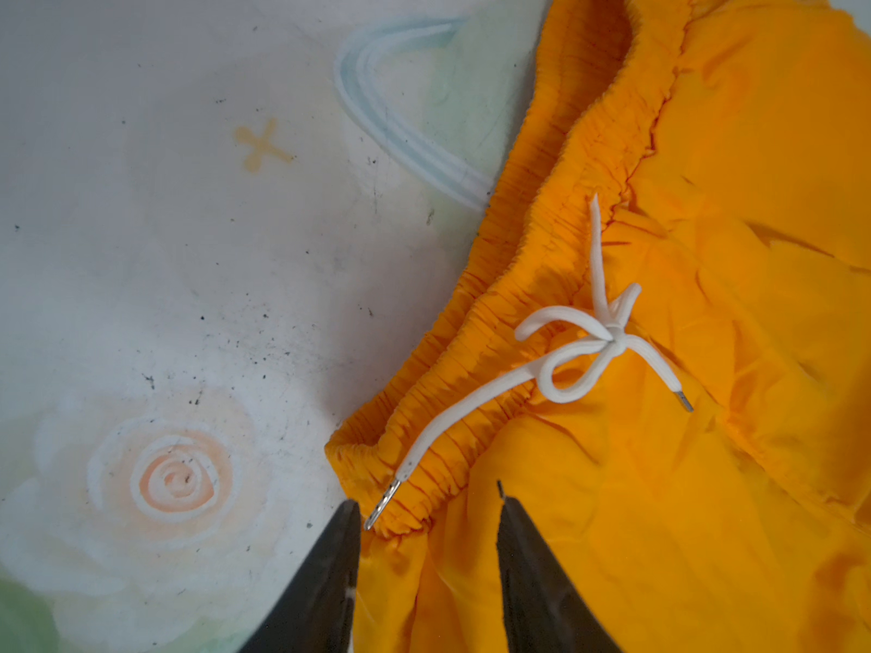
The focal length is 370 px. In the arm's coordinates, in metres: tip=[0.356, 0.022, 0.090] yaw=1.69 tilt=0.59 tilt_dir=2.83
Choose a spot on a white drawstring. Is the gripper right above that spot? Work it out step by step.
White drawstring: pixel (600, 333)
Going straight down, the gripper lands at: (394, 466)
Error right in the image ≈ 0.080 m
Error up in the image ≈ 0.047 m
Image right, in the arm's axes = (cos(yaw), sin(yaw)) = (cos(1.69), sin(1.69)) = (-0.119, 0.993)
Image up, in the arm's axes = (-sin(yaw), cos(yaw)) = (-0.993, -0.119)
Move = error right × image right + error up × image up = 0.080 × (-0.119, 0.993) + 0.047 × (-0.993, -0.119) = (-0.056, 0.074) m
Target = tip + move = (0.356, 0.022) + (-0.056, 0.074) = (0.300, 0.096) m
Length of the move = √((-0.056)² + 0.074²) = 0.093 m
Lined up (within 0.02 m)? 0.093 ≥ 0.02, so no
